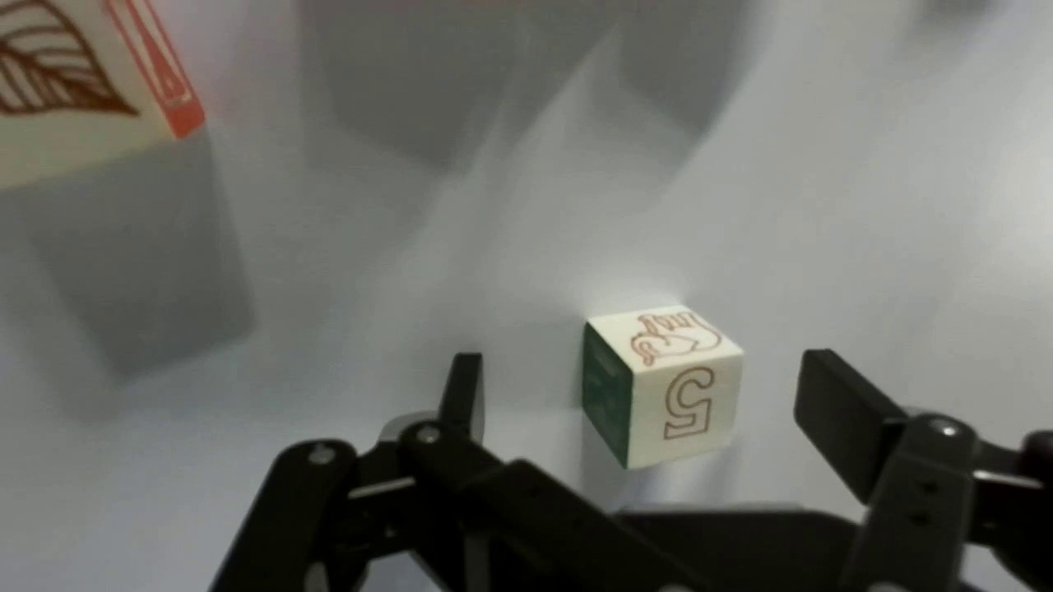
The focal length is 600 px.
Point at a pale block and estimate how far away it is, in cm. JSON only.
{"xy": [683, 402], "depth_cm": 14.7}
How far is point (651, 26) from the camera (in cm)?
14.1
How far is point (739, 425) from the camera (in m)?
0.199
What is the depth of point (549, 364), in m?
0.169
